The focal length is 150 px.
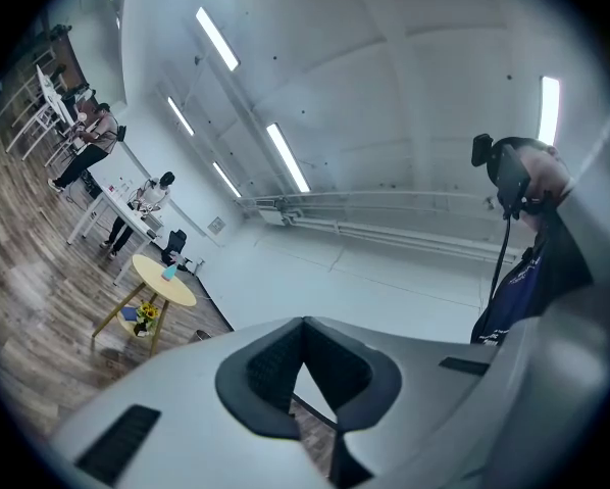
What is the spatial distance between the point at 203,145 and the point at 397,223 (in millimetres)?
6722

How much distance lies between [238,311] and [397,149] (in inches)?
197.16

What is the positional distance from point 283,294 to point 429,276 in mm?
2999

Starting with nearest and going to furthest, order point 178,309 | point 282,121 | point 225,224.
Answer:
point 178,309 < point 282,121 < point 225,224

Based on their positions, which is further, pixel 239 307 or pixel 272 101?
pixel 239 307

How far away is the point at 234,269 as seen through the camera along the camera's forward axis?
476.6cm

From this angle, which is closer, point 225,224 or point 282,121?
point 282,121

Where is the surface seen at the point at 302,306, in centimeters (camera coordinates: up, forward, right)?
(-126.8, 301.4, -5.4)

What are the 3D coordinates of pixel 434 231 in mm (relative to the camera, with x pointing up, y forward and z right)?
(252, 2637, 2694)

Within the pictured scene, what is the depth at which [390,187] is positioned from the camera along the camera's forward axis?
299.5cm

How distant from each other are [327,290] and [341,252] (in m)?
0.94

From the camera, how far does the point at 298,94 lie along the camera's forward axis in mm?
2191

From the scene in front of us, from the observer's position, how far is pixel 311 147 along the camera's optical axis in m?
3.12

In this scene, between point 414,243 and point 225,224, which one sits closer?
point 414,243

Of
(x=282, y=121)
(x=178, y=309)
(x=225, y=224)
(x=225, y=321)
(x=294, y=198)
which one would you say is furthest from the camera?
(x=225, y=224)

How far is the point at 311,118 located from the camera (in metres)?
2.54

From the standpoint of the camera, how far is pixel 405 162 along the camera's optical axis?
2.40m

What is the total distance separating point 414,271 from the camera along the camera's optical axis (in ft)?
8.12

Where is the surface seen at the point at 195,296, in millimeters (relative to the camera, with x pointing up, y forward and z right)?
(-1440, 3595, -2974)

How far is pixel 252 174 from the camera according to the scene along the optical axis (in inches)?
182.70

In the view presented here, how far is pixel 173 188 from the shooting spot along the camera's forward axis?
4369mm

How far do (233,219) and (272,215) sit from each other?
2.81 metres

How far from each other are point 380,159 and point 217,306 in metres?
5.49
